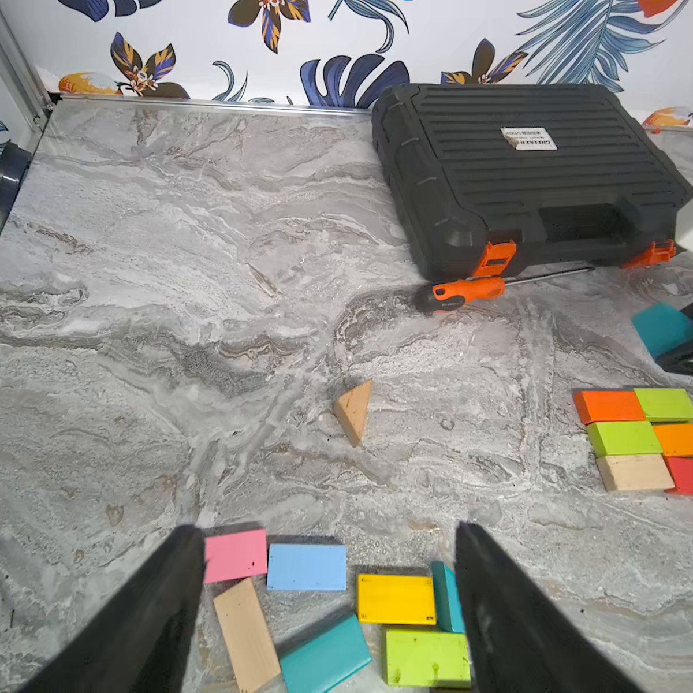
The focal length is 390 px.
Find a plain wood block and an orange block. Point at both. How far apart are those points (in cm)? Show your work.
Plain wood block: at (256, 667), depth ~ 26.9 cm
Orange block: at (599, 405), depth ~ 39.0 cm
Difference in the image plane ~ 35.4 cm
Depth difference = 39.0 - 26.9 = 12.1 cm
Distance = sqrt(difference in the image plane**2 + depth difference**2) = sqrt(35.4**2 + 12.1**2) = 37.4 cm
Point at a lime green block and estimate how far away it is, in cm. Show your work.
Position in the image: (614, 436)
Opposite edges: (590, 440), (656, 437)
Size in pixels = sqrt((656 - 590)**2 + (440 - 437)**2) = 66 px
True size ~ 6.6 cm
Depth = focal length * true size / size in pixels = 390 * 6.6 / 66 = 39.0 cm
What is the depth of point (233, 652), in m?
0.272
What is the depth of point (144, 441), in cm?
34.3
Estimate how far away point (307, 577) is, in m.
0.293
